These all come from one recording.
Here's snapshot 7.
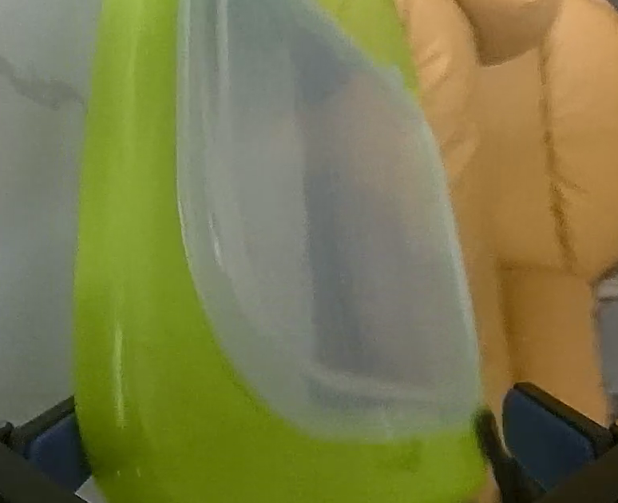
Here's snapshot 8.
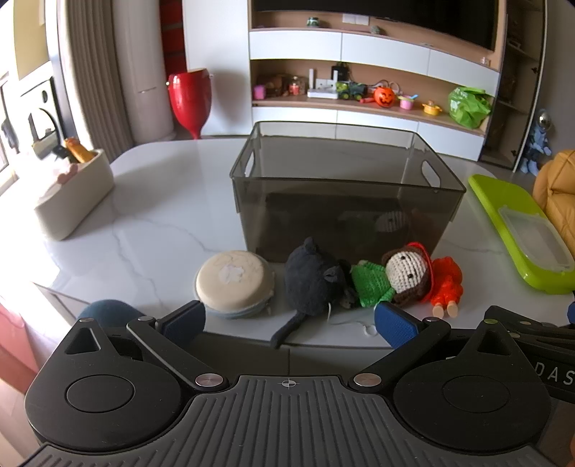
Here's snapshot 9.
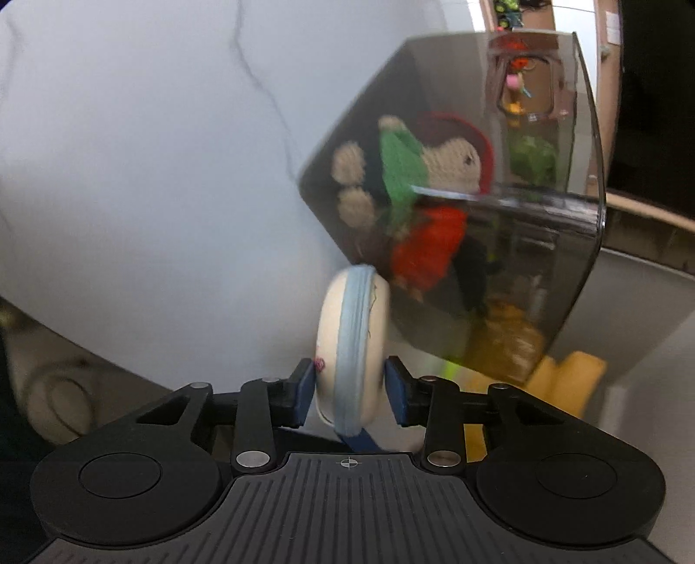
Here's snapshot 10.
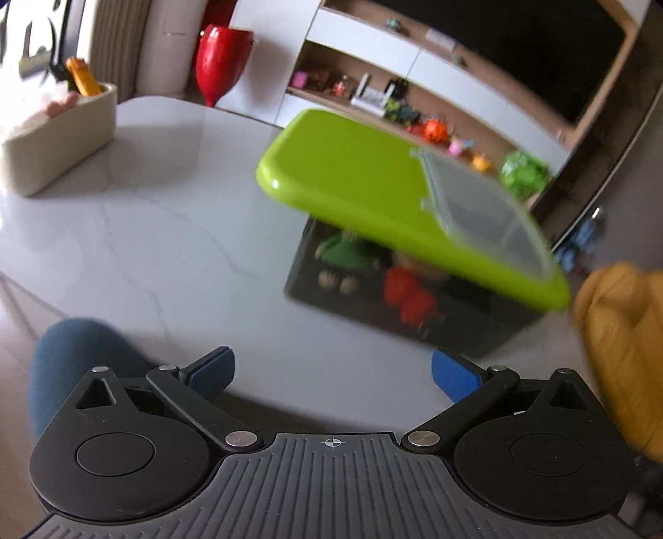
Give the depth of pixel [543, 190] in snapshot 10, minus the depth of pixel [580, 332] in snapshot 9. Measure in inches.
-43.3 inches

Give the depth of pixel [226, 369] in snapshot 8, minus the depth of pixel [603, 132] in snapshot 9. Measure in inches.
-41.7 inches

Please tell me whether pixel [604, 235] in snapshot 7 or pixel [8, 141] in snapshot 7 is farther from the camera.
Pixel [604, 235] in snapshot 7

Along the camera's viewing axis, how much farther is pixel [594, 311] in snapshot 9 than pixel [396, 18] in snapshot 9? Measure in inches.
90.4 inches

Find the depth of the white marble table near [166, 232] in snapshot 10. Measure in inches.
14.4 inches

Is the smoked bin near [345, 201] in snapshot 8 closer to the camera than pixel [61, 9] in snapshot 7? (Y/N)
N

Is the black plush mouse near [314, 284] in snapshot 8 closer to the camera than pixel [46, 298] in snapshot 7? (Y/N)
N

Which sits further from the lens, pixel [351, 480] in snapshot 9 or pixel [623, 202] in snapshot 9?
Pixel [623, 202] in snapshot 9

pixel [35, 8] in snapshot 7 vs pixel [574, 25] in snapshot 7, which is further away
Pixel [574, 25] in snapshot 7

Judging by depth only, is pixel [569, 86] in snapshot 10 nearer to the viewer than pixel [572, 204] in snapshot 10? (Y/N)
Y

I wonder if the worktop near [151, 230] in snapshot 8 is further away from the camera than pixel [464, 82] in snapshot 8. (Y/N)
N

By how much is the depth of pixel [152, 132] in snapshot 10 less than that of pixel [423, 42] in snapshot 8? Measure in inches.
33.5 inches

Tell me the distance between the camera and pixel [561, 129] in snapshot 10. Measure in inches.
58.8 inches

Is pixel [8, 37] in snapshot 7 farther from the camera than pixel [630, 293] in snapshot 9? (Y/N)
N

